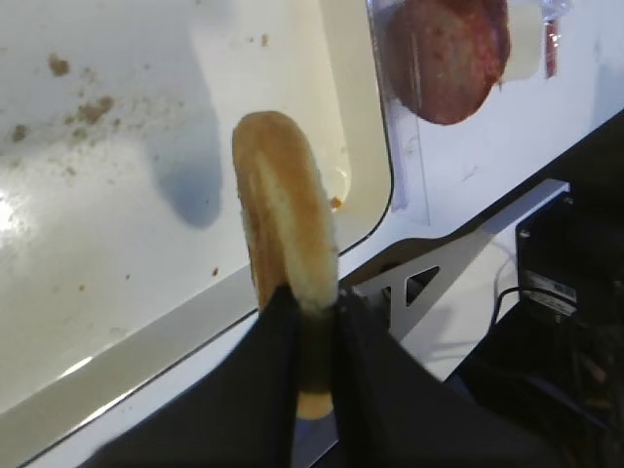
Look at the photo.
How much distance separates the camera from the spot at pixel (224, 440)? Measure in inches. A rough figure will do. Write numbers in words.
two inches
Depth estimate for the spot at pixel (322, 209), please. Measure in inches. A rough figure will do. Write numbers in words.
four inches
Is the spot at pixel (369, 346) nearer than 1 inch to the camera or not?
no
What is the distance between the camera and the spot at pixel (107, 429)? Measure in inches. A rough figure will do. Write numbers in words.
nine inches
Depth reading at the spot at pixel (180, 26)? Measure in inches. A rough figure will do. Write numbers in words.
eight inches
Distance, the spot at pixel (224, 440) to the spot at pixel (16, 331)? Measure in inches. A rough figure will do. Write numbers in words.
seven inches
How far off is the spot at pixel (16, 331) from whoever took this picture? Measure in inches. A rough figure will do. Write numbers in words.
eight inches
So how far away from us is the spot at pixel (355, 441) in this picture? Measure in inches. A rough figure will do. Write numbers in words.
three inches
